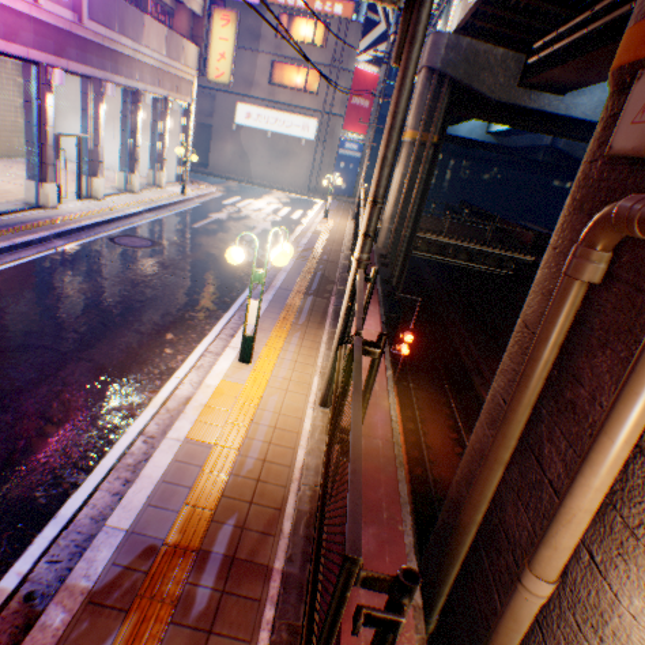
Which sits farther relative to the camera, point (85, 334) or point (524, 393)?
point (85, 334)

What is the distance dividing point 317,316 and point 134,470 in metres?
5.86

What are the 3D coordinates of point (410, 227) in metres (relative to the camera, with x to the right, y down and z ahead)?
(4.64, -5.06, 23.22)

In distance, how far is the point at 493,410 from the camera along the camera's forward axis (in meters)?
4.79

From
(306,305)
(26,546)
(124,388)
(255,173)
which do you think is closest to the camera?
(26,546)

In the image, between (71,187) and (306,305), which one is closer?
(306,305)

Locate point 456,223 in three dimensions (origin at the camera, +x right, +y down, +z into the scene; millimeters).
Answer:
(9959, -7402, 32675)

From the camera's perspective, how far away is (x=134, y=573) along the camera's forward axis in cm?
377

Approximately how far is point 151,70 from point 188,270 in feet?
38.6

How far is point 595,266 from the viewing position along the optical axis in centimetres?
314

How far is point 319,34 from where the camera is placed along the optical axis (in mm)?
30602

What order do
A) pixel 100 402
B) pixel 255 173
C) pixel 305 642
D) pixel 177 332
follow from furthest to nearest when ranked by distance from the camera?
pixel 255 173, pixel 177 332, pixel 100 402, pixel 305 642

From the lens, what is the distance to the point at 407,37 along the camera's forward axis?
193 inches

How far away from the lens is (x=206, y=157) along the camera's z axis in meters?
38.0

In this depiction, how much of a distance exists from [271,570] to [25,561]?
7.23ft

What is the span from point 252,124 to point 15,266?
86.7ft

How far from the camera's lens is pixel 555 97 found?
65.3ft

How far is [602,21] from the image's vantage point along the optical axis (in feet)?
40.7

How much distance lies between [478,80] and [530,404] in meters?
20.8

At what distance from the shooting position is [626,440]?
2.44 metres

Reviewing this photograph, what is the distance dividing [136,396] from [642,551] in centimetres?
595

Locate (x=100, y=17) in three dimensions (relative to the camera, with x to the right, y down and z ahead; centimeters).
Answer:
(-727, -997, 1387)

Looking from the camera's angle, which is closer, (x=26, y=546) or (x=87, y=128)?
(x=26, y=546)
